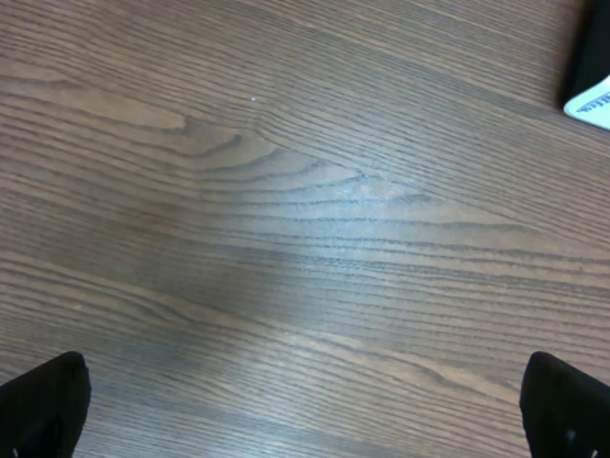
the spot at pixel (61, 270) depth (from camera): 277 mm
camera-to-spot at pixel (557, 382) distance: 80 mm
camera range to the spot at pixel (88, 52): 278 mm
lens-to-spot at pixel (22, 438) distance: 74 mm
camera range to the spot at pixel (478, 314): 322 mm
